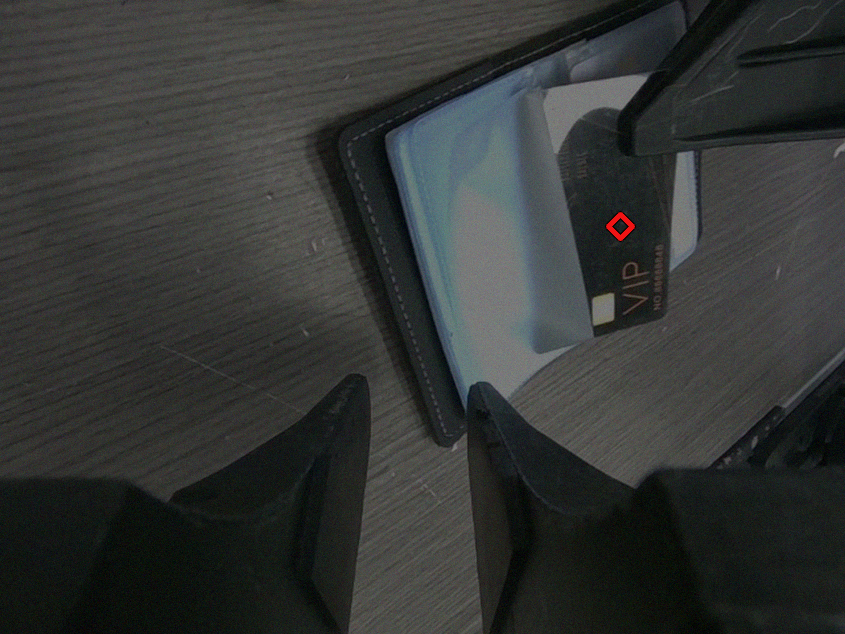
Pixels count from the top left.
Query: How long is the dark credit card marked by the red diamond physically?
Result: That's around 77 mm.
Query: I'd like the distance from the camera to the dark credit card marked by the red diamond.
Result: The dark credit card marked by the red diamond sits about 187 mm away.
